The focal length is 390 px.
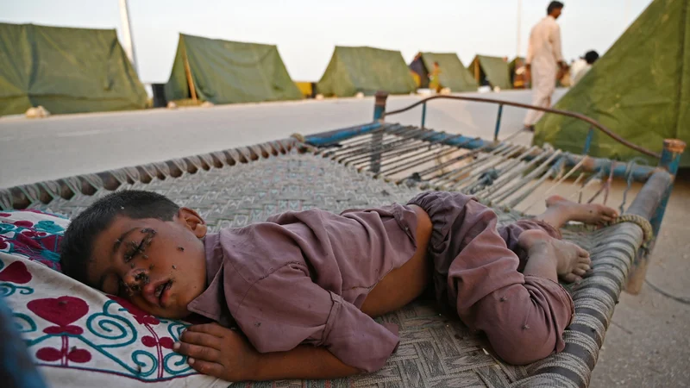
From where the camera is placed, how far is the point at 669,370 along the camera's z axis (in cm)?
138

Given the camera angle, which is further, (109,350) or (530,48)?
(530,48)

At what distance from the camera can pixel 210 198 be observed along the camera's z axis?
59.8 inches

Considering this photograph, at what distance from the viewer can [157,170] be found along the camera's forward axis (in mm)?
1668

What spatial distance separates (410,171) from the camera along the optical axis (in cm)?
398

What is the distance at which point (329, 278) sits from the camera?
708mm

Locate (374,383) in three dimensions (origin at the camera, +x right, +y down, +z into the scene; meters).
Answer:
(0.05, 0.34, 0.69)

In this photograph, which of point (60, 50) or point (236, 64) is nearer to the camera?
point (60, 50)

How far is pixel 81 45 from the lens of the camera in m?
5.09

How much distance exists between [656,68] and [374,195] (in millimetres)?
3202

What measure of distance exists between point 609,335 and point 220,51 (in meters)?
6.93

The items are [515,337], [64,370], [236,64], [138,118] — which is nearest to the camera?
[64,370]

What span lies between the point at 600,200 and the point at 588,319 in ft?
9.07

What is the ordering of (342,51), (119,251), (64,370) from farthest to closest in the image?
(342,51), (119,251), (64,370)

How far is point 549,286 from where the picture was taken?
31.9 inches

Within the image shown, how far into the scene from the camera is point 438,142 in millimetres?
2371

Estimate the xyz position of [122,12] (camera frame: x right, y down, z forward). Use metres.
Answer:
(-3.12, -2.54, 5.39)

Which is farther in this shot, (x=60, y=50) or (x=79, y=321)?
(x=60, y=50)

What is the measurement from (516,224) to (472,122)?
5.31m

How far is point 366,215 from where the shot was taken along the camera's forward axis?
0.90m

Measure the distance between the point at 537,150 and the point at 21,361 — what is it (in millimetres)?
2353

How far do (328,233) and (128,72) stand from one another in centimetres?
591

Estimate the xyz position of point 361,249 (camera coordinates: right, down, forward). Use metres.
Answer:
(0.03, 0.11, 0.79)
